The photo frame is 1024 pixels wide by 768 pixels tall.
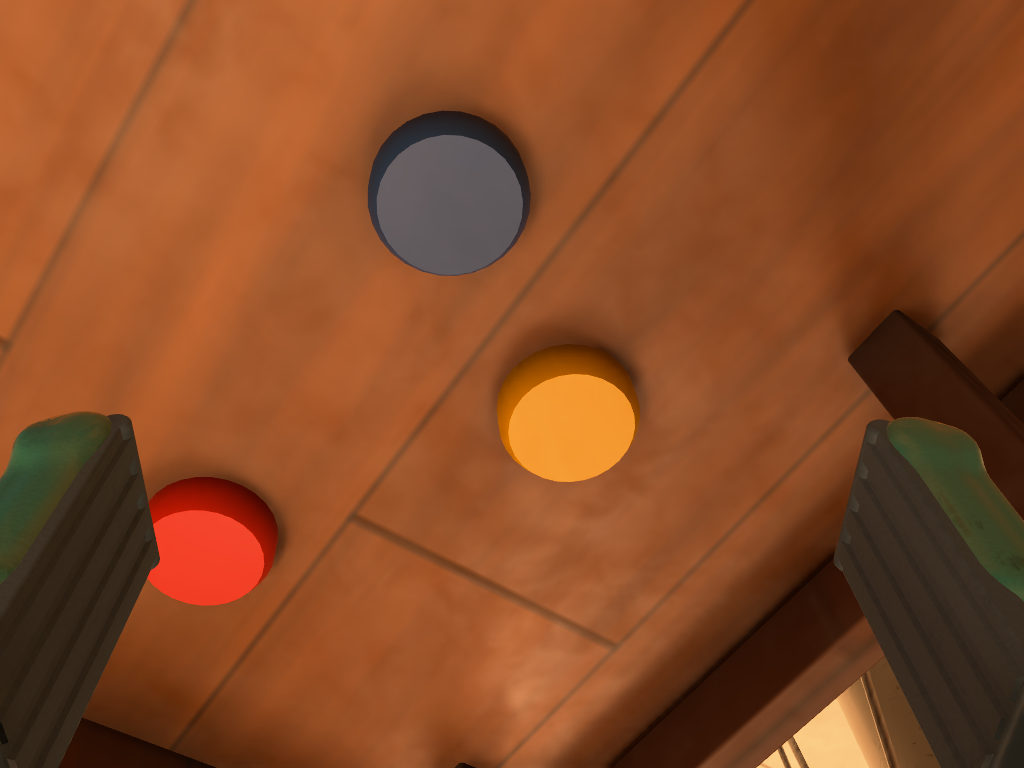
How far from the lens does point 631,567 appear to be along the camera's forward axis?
15.44 inches

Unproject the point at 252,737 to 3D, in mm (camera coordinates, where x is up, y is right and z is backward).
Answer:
(-152, -112, -423)

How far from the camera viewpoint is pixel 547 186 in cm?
31.1

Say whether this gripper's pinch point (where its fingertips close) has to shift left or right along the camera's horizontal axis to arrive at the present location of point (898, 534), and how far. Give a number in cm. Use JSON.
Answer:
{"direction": "right", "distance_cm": 4.9}

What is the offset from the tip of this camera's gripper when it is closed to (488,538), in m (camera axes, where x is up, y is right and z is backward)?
(-0.046, -0.008, -0.244)

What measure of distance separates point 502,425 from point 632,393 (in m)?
0.046

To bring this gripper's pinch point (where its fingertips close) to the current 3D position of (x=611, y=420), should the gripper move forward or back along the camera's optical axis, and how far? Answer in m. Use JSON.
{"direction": "forward", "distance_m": 0.202}

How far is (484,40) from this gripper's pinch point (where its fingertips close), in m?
0.191

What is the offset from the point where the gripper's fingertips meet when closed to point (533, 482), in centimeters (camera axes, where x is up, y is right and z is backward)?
(-2.3, 0.9, -23.2)

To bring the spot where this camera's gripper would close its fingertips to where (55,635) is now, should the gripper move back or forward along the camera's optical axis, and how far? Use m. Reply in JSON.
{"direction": "back", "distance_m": 0.030}

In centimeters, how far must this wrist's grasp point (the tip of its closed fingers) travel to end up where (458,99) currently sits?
18.9

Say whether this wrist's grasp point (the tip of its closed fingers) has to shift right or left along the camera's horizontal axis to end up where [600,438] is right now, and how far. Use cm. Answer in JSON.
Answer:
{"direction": "right", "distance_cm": 3.2}

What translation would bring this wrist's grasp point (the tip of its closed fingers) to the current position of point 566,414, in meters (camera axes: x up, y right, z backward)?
(0.004, 0.020, -0.199)

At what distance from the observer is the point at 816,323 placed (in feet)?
1.126

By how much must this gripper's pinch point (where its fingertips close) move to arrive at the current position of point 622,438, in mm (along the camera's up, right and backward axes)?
(-5, 40, -206)

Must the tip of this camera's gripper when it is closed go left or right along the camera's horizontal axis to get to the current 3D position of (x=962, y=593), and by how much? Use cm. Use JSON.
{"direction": "right", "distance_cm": 5.0}

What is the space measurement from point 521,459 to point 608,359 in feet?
0.151

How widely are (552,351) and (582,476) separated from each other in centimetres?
4.7

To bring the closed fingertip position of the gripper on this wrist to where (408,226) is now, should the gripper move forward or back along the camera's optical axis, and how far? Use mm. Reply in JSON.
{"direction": "forward", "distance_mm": 162}

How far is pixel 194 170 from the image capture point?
0.984ft
